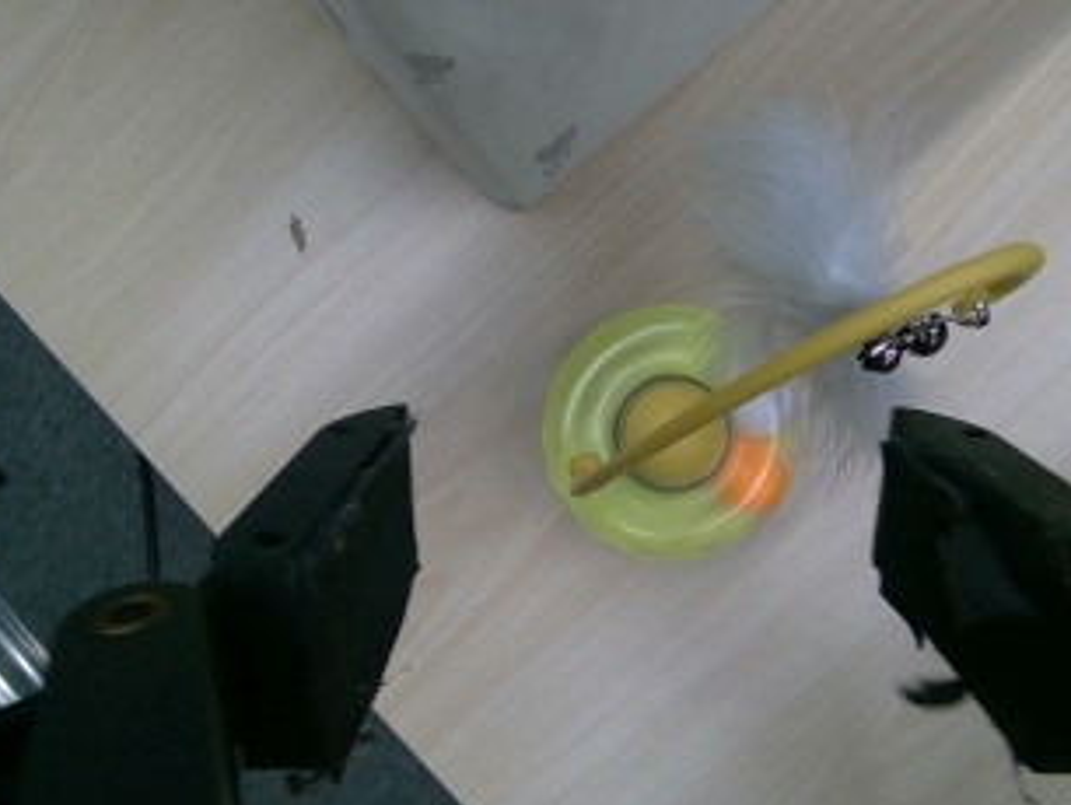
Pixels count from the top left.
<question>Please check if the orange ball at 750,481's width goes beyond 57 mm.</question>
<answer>no</answer>
